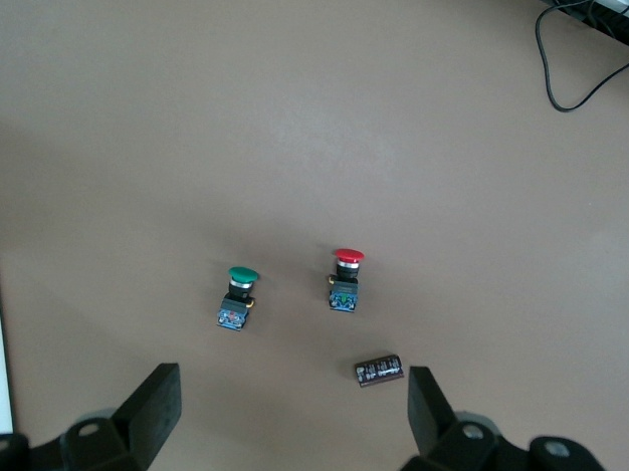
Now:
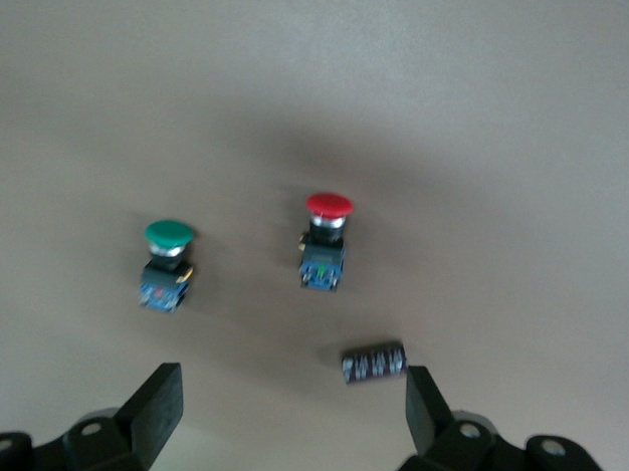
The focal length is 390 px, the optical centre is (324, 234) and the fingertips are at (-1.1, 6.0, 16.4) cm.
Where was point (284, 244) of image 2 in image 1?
[317, 284]
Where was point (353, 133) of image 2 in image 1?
[363, 211]
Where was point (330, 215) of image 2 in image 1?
[350, 261]
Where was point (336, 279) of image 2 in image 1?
[353, 304]
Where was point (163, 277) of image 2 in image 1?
[236, 304]
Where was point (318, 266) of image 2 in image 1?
[342, 295]
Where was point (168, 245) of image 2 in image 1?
[242, 281]
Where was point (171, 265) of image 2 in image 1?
[243, 295]
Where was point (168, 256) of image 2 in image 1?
[243, 288]
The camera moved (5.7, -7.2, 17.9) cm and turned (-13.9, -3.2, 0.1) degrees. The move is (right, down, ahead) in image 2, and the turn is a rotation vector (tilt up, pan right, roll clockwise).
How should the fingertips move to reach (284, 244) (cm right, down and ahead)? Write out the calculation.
Match in image 1: (317, 284)
Lens distortion: small
With the camera's turn undone = (317, 284) rotated by (13.9, 3.2, -0.1) degrees = (339, 189)
Disparity in x = 339 − 284 = 55 px
Pixels from centre = 339 − 324 = 15 px
Depth = (focal length × move right − pixels from centre × move ahead) ÷ disparity = (390 × 5.7 − 15 × 17.9) ÷ 55 = (2223 − 268.5) ÷ 55 = 1954.5 ÷ 55 = 35.5 cm
Right of the camera = (x − centre x) × depth ÷ focal length = (284 − 324) × 35.5 ÷ 390 = -3.6 cm
Down from the camera = (y − centre y) × depth ÷ focal length = (244 − 234) × 35.5 ÷ 390 = 0.9 cm
Offset = (right, down, depth) − fingertips = (-3.6, 0.9, 35.5) − (-1.1, 6.0, 16.4) = (-2.5, -5.1, 19.1) cm
Is that point where the fingertips would close? no
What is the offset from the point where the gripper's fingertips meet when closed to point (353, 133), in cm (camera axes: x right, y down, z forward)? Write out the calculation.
Match in image 1: (363, 211)
Lens distortion: small
With the camera's turn undone = (363, 211) rotated by (13.9, 3.2, -0.1) degrees = (387, 112)
Disparity in x = 387 − 353 = 34 px
Pixels from centre = 387 − 324 = 63 px
Depth = (focal length × move right − pixels from centre × move ahead) ÷ disparity = (390 × 5.7 − 63 × 17.9) ÷ 34 = (2223 − 1127.7) ÷ 34 = 1095.3 ÷ 34 = 32.2 cm
Right of the camera = (x − centre x) × depth ÷ focal length = (353 − 324) × 32.2 ÷ 390 = 2.4 cm
Down from the camera = (y − centre y) × depth ÷ focal length = (133 − 234) × 32.2 ÷ 390 = -8.3 cm
Offset = (right, down, depth) − fingertips = (2.4, -8.3, 32.2) − (-1.1, 6.0, 16.4) = (3.5, -14.3, 15.8) cm
Is that point where the fingertips would close? no
